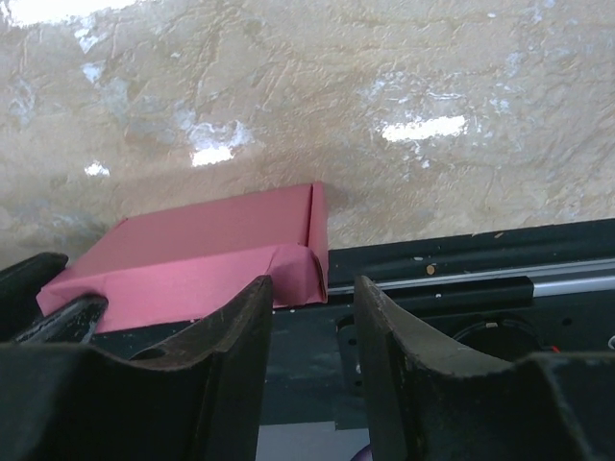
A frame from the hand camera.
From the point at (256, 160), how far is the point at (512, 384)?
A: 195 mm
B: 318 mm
A

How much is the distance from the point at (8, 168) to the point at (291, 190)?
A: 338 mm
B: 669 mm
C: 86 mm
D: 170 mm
D

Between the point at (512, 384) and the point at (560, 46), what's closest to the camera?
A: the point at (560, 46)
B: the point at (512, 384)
B

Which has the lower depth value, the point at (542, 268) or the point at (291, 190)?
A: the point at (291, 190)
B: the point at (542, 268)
A

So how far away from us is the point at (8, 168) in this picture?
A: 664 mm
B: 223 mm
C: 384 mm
B

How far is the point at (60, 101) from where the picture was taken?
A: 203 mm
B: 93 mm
A

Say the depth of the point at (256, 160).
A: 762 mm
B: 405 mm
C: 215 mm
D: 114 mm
C

